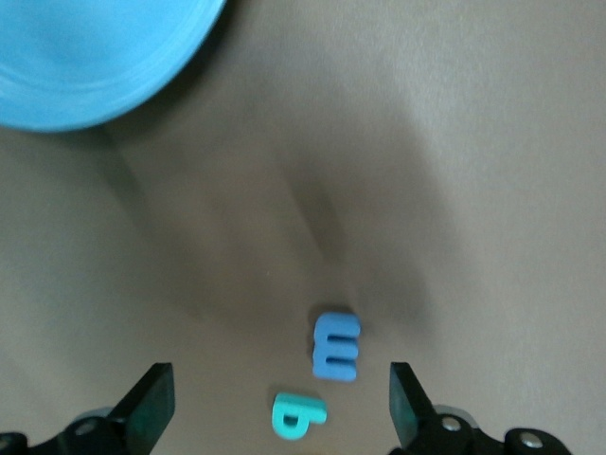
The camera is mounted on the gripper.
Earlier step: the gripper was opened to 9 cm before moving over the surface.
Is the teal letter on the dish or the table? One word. Table
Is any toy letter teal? Yes, one is
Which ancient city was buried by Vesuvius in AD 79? Pompeii
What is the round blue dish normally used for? Holding food
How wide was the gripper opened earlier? 9 cm
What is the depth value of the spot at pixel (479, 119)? 16.0 centimeters.
